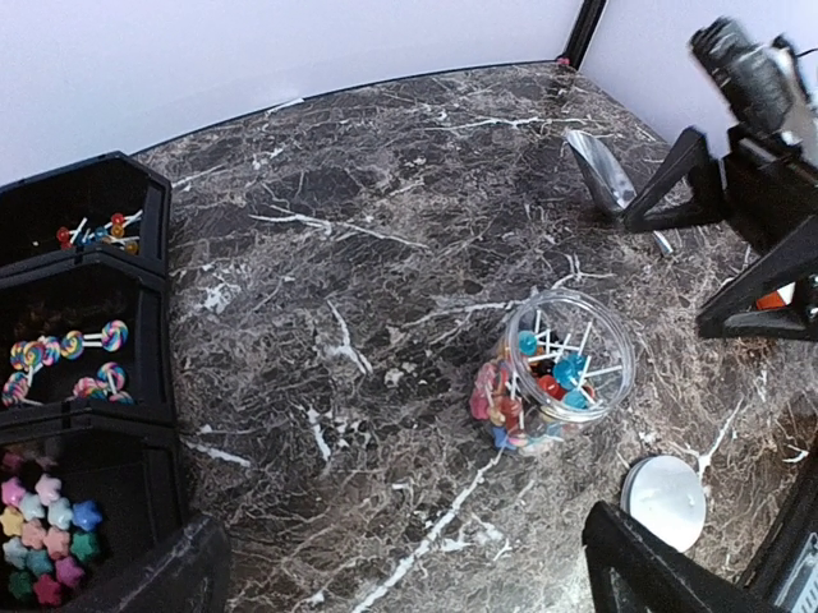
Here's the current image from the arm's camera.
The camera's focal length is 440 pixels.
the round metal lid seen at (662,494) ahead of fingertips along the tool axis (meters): 0.137
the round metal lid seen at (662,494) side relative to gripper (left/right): right
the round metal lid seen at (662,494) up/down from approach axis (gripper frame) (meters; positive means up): -0.162
